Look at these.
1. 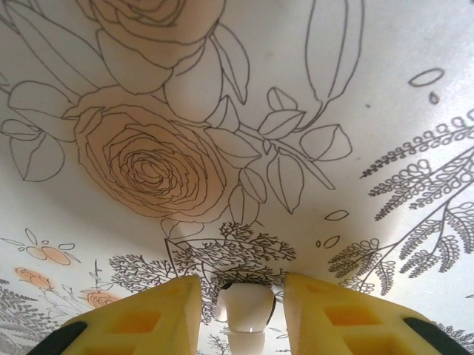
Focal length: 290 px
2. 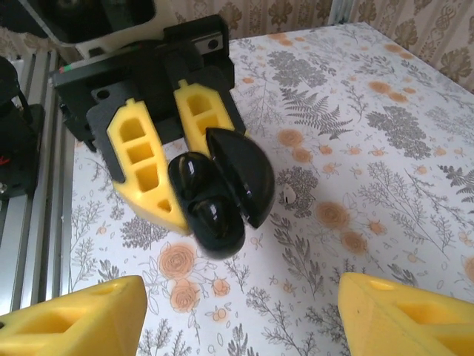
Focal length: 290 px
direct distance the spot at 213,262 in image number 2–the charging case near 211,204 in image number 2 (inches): 9
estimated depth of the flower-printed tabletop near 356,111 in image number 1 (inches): 2
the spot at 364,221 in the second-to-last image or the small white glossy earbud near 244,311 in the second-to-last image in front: spot at 364,221 in the second-to-last image
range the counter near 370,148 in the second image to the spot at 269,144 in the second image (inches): 6
